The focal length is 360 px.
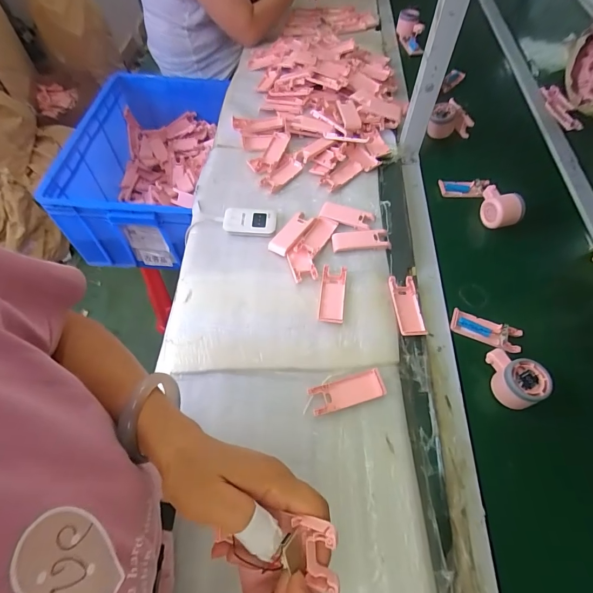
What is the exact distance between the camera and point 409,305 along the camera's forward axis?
1.926ft

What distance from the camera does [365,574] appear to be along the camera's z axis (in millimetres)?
408

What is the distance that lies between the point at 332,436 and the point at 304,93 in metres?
0.768

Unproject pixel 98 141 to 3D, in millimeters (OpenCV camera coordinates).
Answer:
(-552, -431, 1013)

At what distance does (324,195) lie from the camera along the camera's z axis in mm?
716

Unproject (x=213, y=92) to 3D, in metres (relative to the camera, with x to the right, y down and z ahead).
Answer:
(-0.233, -0.574, 1.022)

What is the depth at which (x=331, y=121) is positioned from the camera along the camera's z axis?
2.609 feet

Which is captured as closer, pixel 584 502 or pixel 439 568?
pixel 439 568

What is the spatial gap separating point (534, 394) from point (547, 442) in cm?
7.1

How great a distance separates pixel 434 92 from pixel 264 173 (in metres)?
0.351

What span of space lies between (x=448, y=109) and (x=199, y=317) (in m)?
0.686

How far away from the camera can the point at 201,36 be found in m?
1.050

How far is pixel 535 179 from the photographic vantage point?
67.8 centimetres

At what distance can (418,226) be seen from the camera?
2.222 feet

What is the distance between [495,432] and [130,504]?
49.1cm

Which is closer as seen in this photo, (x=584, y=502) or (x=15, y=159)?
(x=584, y=502)

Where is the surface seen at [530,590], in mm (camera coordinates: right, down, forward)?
(278, 350, 433)

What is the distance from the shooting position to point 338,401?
20.03 inches

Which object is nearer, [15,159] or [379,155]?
[379,155]

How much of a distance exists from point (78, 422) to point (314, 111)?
0.790m

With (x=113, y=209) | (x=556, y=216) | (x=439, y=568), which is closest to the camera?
(x=439, y=568)

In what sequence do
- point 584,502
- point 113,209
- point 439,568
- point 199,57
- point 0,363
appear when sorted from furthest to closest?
point 199,57, point 113,209, point 584,502, point 439,568, point 0,363

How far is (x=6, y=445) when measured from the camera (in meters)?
0.195
